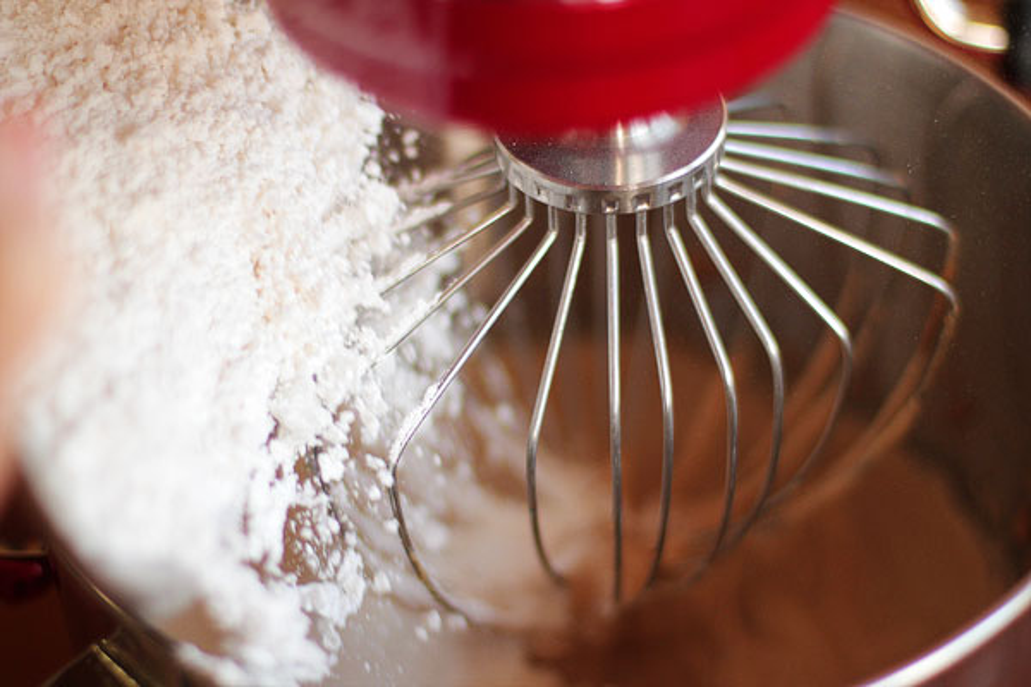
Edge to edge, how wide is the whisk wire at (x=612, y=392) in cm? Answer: 0.2
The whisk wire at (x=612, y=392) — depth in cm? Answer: 35.8
